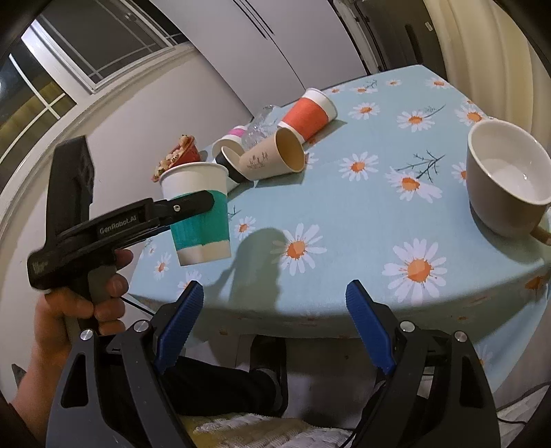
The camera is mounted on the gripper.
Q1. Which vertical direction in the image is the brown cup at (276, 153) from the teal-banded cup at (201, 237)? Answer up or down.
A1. Up.

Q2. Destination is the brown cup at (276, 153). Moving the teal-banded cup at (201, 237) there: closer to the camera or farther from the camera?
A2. Farther.

